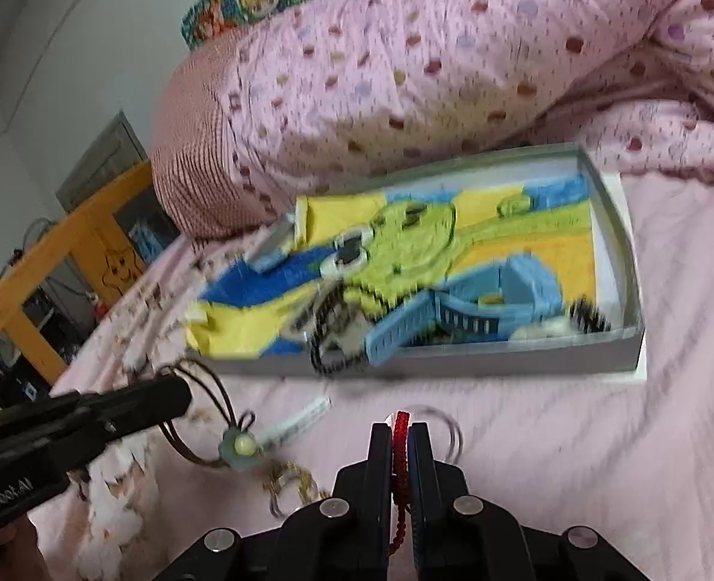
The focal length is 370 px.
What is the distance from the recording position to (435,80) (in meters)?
0.31

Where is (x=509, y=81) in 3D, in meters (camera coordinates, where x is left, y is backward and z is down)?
(-0.131, -0.281, -0.197)

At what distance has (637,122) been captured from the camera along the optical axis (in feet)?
0.86

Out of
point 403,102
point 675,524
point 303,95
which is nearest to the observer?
point 675,524

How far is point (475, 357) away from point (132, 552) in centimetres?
27.4

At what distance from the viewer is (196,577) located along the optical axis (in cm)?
4.9

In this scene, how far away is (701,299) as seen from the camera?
0.481ft

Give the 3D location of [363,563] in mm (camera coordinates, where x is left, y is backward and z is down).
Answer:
(0, -59, 53)

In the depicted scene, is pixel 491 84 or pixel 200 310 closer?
pixel 491 84

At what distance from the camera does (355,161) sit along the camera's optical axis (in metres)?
0.42

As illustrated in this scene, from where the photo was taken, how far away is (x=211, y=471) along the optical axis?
221mm

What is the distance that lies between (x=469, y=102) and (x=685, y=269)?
0.24 meters

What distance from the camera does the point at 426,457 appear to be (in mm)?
94

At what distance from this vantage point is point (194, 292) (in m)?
0.50

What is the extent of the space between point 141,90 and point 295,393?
1.53 metres

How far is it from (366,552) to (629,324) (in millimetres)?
159

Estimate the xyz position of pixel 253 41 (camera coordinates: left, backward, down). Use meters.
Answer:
(0.172, -0.474, -0.396)

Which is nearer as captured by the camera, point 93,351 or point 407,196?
point 407,196

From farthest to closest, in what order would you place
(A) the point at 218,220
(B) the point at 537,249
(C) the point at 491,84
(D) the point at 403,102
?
(A) the point at 218,220, (D) the point at 403,102, (C) the point at 491,84, (B) the point at 537,249

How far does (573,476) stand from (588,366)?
5.7 cm

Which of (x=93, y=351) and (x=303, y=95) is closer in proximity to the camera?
(x=303, y=95)

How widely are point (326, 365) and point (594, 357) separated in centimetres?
14.7

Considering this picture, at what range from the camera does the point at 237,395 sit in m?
0.28
